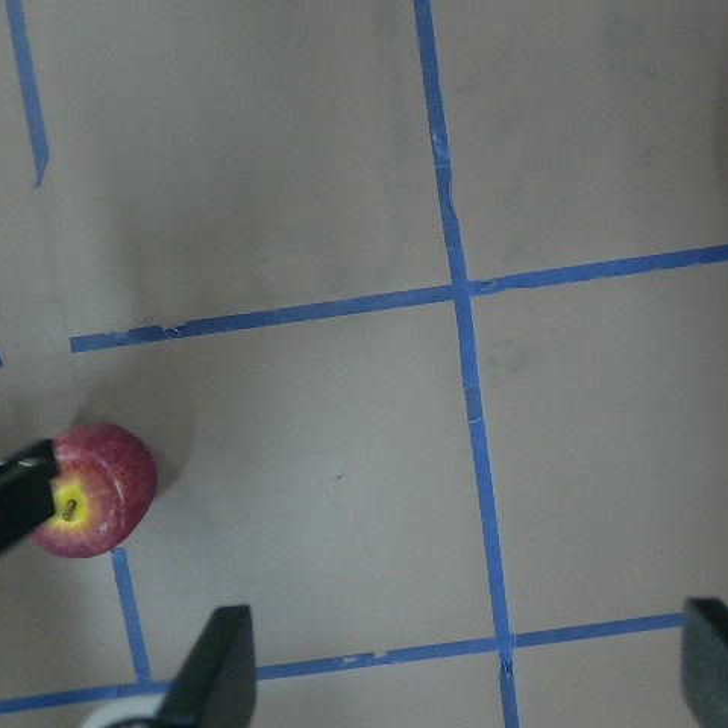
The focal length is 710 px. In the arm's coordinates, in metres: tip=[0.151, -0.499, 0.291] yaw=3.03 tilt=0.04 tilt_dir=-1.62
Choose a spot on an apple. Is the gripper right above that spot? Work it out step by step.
Apple: pixel (106, 484)
Where the gripper would land: (432, 421)
Offset right in the image: about -0.185 m
Offset up in the image: about -0.023 m
Image right, in the arm's axes = (cos(yaw), sin(yaw)) = (cos(3.03), sin(3.03)) = (-0.994, 0.111)
Image up, in the arm's axes = (-sin(yaw), cos(yaw)) = (-0.111, -0.994)
Move = offset right * image right + offset up * image up = -0.185 * (-0.994, 0.111) + (-0.023) * (-0.111, -0.994) = (0.186, 0.002) m
Goal = tip + move = (0.151, -0.499) + (0.186, 0.002) = (0.337, -0.497) m
Distance to move = sqrt(0.186^2 + 0.002^2) = 0.186 m
Lined up (within 0.02 m)? 0.186 >= 0.02, so no
